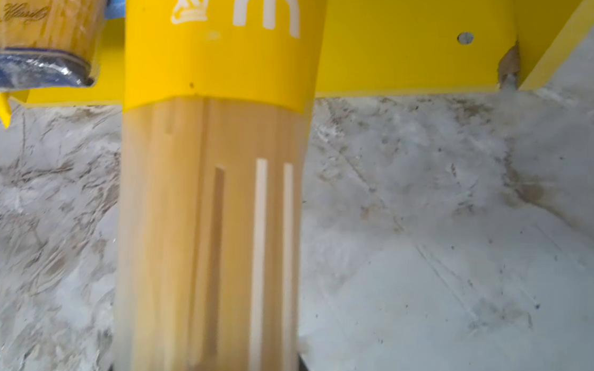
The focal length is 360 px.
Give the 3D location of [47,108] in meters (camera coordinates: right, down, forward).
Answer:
(-0.301, -0.084, 0.370)

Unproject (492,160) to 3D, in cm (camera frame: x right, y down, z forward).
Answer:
(12.6, -1.9, 28.2)

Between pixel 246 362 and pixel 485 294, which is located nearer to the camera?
pixel 246 362

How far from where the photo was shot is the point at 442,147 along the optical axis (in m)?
0.289

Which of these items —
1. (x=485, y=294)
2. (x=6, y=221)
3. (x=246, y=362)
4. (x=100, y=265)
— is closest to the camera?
(x=246, y=362)

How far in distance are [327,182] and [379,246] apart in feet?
0.180

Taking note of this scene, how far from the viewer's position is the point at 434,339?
0.874ft

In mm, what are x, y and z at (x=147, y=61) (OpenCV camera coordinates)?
(-34, -26, 74)

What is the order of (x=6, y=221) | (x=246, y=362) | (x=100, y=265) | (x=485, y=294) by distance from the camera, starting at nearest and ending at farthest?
(x=246, y=362) < (x=485, y=294) < (x=100, y=265) < (x=6, y=221)

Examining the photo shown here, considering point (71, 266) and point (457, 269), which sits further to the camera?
point (71, 266)

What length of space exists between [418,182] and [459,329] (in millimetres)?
88

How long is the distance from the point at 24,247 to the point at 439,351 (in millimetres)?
376

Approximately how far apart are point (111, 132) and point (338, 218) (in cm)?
24.1

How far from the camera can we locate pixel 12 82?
176 millimetres

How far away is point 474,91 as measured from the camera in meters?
0.290

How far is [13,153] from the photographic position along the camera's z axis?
365 mm

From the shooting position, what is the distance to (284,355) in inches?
2.86

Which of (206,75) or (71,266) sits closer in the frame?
(206,75)

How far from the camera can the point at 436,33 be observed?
29.4 centimetres

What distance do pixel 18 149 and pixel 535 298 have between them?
0.488 meters

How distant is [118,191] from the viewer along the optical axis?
32.6cm

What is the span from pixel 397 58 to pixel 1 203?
43.4cm

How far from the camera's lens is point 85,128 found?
35.2 centimetres
